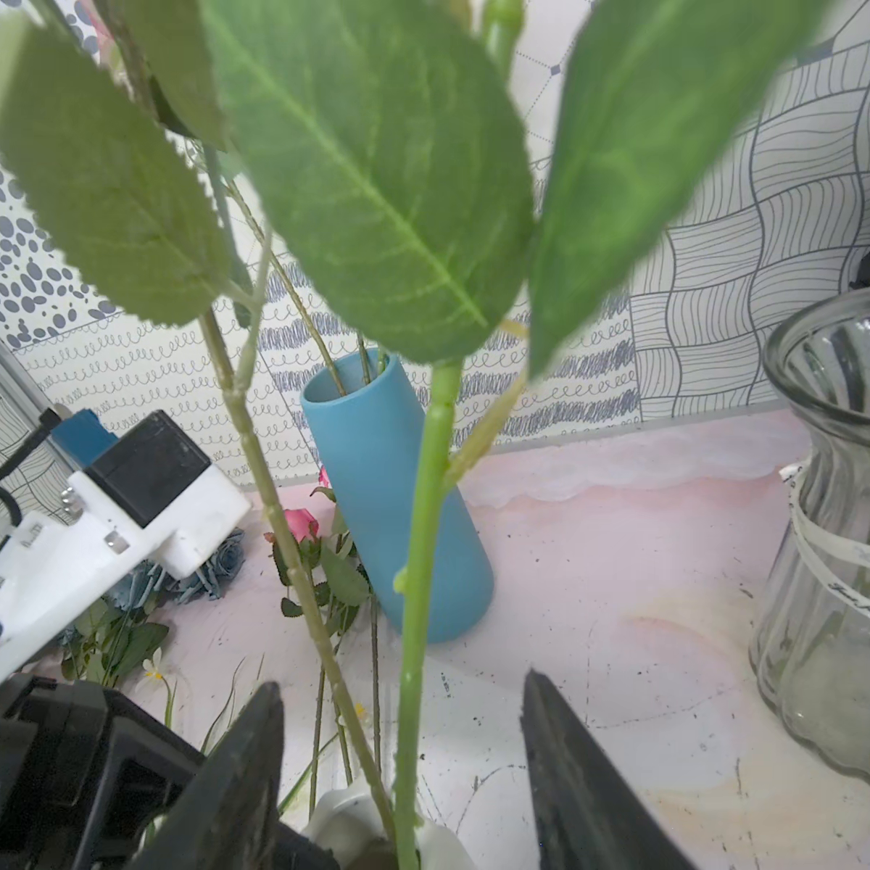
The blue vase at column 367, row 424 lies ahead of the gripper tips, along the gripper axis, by 210 mm.
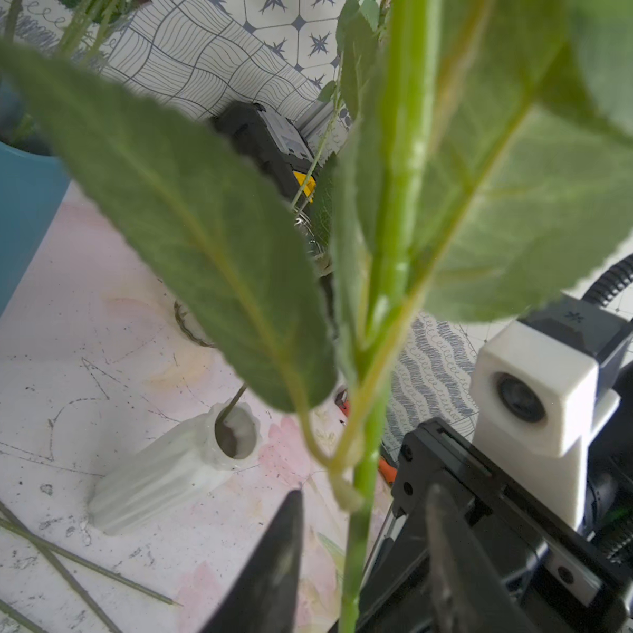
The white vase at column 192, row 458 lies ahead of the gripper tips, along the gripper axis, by 128 mm.
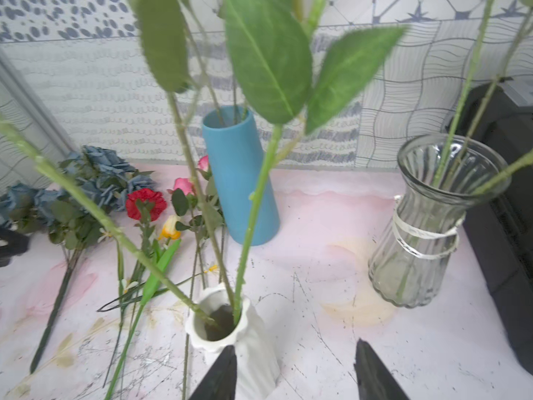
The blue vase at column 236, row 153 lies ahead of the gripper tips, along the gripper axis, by 267 mm.
